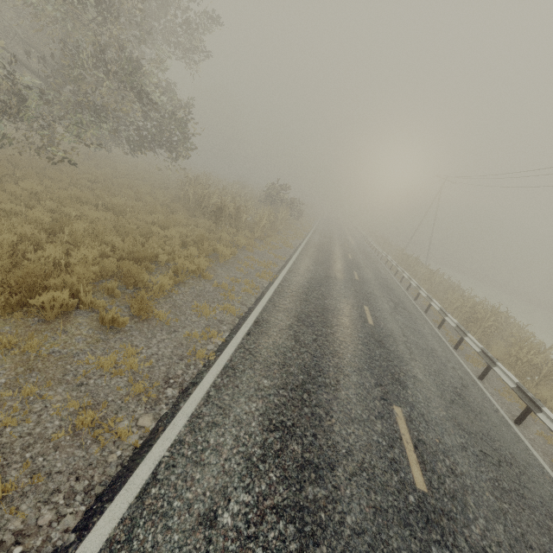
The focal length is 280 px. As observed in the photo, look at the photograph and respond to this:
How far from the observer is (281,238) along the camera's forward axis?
18.9 metres

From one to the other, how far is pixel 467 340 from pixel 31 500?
40.5 feet

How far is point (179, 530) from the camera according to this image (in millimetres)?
2711

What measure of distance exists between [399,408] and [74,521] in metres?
5.47

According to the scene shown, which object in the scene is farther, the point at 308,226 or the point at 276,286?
the point at 308,226

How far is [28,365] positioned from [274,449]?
3669mm

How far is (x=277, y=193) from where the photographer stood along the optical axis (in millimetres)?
24797

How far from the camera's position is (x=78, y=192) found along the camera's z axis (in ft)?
34.5

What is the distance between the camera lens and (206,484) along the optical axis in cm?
317

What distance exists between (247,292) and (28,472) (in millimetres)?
6462

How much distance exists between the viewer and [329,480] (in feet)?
12.1

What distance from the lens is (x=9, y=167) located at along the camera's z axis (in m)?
10.7

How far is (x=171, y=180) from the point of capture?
80.6 ft

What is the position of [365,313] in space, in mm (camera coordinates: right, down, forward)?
(3351, 1389, 10461)

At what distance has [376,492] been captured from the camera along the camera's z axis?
149 inches

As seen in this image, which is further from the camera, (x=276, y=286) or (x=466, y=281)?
(x=466, y=281)

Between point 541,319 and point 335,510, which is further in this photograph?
point 541,319

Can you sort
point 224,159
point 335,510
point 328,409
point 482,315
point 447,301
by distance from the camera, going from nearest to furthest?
point 335,510 < point 328,409 < point 482,315 < point 447,301 < point 224,159

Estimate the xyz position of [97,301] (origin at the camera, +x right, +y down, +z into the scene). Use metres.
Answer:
(-3.54, 0.49, 5.46)

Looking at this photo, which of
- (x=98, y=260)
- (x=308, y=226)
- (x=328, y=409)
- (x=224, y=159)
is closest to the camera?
(x=328, y=409)

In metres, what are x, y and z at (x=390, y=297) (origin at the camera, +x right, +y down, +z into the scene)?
(5.96, 1.10, 14.39)

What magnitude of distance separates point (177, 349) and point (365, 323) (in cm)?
645
